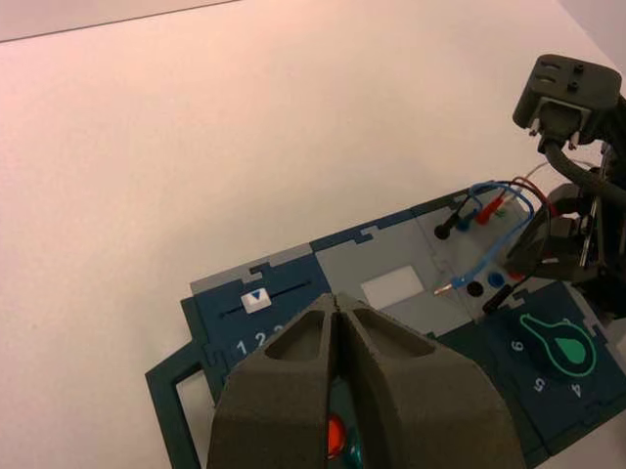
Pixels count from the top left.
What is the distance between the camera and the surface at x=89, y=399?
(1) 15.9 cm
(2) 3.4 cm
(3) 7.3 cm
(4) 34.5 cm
4
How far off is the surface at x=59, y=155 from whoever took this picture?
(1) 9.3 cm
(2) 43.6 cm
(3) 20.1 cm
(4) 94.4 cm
2
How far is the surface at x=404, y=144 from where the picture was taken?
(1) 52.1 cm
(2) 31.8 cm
1
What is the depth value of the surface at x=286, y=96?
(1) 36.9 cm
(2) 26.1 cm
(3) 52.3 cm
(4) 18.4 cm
3
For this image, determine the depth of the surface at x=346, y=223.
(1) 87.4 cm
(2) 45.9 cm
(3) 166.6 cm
2
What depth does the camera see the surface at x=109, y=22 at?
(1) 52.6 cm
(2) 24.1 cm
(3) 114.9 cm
1
